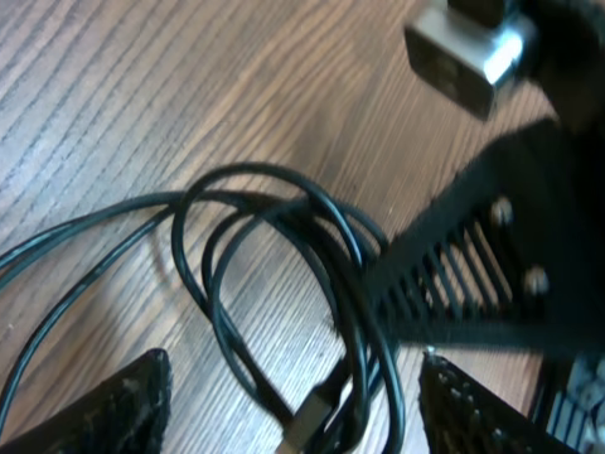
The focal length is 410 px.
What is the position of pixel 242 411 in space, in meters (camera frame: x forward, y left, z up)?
(0.236, 0.035, -0.107)

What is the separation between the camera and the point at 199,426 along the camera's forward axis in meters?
0.224

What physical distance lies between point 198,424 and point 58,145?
16.3 cm

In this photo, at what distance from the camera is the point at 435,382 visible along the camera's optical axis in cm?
8.8

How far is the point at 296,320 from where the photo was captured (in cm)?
25.8

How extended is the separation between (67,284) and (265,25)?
0.631 ft

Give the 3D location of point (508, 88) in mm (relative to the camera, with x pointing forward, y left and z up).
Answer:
(140, -71, 47)

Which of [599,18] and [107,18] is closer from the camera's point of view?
[599,18]

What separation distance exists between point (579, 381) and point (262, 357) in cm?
30.6

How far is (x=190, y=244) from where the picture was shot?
0.229m

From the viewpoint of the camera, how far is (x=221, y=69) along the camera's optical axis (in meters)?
0.246

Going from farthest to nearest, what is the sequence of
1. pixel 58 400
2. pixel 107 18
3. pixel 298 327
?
1. pixel 298 327
2. pixel 107 18
3. pixel 58 400

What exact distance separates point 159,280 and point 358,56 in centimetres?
20.9

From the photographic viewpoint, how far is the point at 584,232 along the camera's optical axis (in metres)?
0.102

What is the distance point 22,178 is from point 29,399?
10.3 cm

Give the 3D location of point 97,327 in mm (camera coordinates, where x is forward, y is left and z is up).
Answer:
(203, 102, -50)

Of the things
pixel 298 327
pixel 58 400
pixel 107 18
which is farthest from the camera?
pixel 298 327

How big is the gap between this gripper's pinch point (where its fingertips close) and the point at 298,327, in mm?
165

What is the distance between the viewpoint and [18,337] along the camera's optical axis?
0.612 ft

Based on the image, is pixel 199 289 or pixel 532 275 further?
pixel 199 289

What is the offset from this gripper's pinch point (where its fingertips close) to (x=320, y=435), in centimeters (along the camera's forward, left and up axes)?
(3.6, -0.7, -3.3)

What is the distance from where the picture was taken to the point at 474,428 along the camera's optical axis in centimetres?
7.0

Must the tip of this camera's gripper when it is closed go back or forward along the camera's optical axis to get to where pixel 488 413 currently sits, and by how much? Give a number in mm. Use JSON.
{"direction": "back", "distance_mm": 29}

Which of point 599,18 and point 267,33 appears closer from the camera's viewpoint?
point 599,18

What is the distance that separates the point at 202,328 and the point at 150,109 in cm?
12.4

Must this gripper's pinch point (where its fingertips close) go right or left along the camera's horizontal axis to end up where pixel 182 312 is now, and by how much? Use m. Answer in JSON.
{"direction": "left", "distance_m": 0.065}

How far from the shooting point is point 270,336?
248 millimetres
